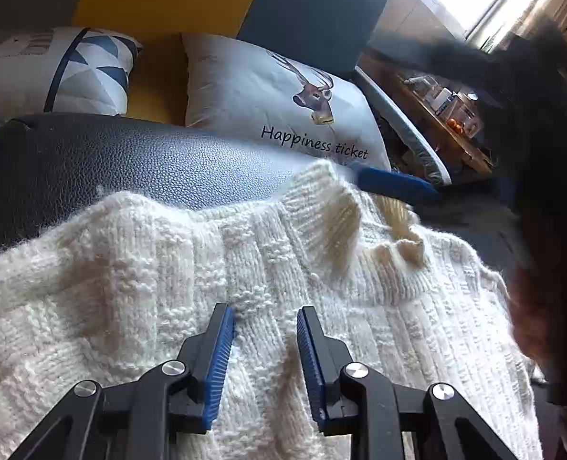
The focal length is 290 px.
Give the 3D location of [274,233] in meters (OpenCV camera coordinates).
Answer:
(-0.005, 0.002, 0.151)

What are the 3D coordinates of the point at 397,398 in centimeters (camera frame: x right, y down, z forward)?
(3.3, 4.7, 6.8)

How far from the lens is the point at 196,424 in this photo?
6.1 cm

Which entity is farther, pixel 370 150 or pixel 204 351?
pixel 370 150

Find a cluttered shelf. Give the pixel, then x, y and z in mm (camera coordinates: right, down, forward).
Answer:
(442, 103), at (677, -530, 1023)

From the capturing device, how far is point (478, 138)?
59.54 inches

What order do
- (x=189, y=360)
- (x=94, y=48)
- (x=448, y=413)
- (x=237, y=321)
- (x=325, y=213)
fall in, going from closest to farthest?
(x=448, y=413) < (x=189, y=360) < (x=237, y=321) < (x=325, y=213) < (x=94, y=48)

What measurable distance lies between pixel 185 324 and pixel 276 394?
0.151 feet

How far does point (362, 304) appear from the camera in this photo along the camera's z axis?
16.4 cm

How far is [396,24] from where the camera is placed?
949mm

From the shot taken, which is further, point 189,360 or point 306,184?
point 306,184

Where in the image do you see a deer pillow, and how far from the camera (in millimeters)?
(280, 103), 512 millimeters

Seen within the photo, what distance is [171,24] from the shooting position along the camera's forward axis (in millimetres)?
481

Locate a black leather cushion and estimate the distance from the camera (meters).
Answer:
(79,169), 0.130 meters

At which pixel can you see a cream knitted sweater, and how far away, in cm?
(156, 293), 9.6 cm

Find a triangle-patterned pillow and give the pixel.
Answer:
[22, 69]

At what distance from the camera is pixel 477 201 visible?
5.93 inches

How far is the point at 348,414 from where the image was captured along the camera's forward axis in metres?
0.07

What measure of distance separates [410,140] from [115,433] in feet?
2.47

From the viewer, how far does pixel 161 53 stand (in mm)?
516

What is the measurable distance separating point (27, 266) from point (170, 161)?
0.11 m

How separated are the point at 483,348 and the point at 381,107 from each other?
67.6 centimetres
